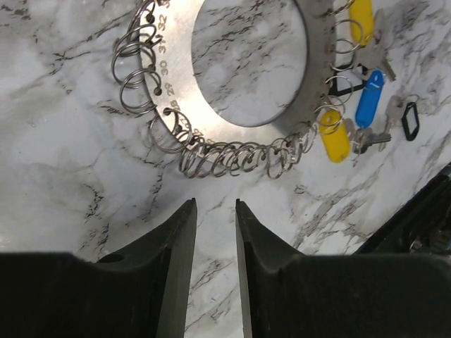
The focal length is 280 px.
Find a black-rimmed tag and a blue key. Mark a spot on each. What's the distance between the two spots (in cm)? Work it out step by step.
Black-rimmed tag: pixel (411, 120), depth ≈ 27.7 cm
Blue key: pixel (365, 114), depth ≈ 23.5 cm
Difference in the image plane ≈ 6.9 cm
Depth difference = 27.7 - 23.5 = 4.2 cm
Distance = sqrt(difference in the image plane^2 + depth difference^2) = sqrt(6.9^2 + 4.2^2) = 8.1 cm
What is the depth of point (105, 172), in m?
0.144
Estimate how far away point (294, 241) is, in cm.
24.2
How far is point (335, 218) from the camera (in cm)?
26.4
